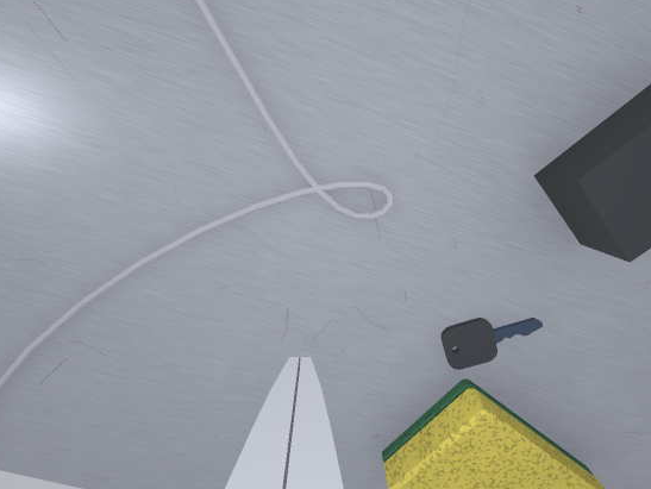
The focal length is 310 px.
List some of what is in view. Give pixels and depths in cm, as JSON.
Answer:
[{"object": "sponge", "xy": [492, 472], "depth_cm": 15.6}, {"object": "block", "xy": [639, 167], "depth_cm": 11.3}, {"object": "key", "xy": [480, 340], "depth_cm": 15.9}]

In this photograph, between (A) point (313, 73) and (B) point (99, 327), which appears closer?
(A) point (313, 73)

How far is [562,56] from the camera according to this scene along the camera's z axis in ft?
0.412

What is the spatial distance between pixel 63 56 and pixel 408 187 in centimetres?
15.0

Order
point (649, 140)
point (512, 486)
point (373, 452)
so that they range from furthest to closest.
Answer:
1. point (373, 452)
2. point (512, 486)
3. point (649, 140)

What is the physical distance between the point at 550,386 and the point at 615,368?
0.035 metres

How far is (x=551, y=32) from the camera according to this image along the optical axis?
0.405 ft

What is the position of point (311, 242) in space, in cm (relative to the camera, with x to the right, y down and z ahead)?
(-0.7, -0.1, 14.8)

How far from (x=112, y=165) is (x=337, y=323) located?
0.126m

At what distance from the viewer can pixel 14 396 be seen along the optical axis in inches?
6.84

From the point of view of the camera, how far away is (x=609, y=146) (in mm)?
116

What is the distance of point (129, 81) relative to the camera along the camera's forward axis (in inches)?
5.09

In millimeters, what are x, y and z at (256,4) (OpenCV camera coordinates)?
(-26, -91, 122)

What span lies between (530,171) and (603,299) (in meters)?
0.079

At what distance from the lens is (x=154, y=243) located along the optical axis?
5.84 inches

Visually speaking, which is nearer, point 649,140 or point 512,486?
point 649,140

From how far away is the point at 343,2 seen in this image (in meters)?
0.121

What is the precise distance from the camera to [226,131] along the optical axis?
0.134 metres
